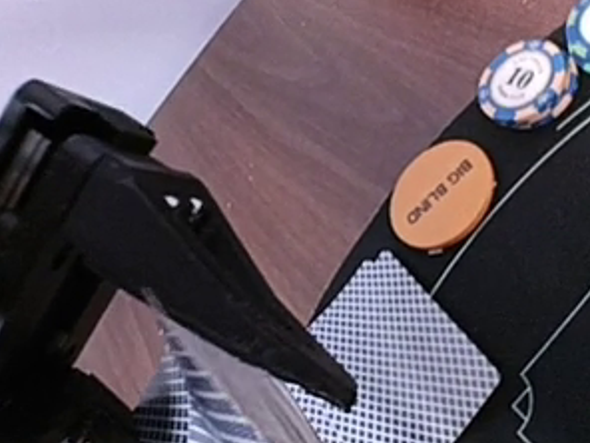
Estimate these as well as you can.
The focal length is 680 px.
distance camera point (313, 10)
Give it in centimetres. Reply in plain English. It's roughly 42.7 cm from the lens.
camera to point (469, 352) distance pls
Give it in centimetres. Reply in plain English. It's roughly 22.5 cm from the lens.
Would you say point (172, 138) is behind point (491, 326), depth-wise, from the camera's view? Yes.
